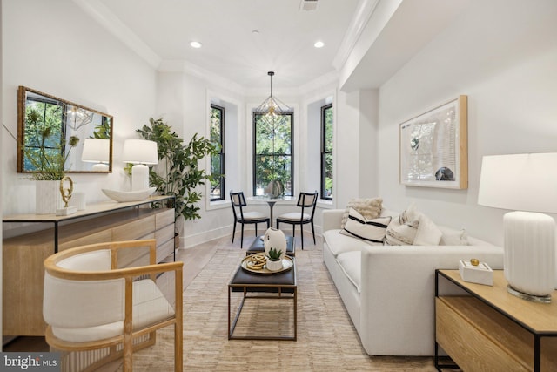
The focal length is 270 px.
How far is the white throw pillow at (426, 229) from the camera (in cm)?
205.5
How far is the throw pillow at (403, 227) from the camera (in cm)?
222.5
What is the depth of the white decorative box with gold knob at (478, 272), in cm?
145.0
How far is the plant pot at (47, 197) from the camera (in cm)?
195.7
